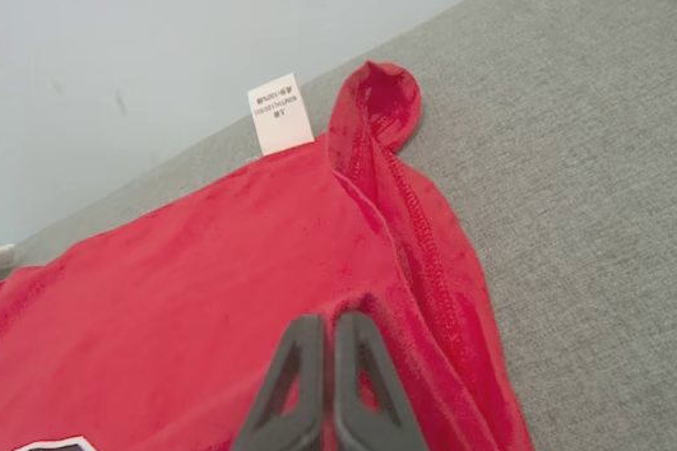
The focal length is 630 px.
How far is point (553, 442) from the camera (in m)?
0.16
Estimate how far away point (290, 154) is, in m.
0.29
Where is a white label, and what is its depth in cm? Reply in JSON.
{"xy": [276, 98], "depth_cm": 29.2}
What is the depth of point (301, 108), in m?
0.29
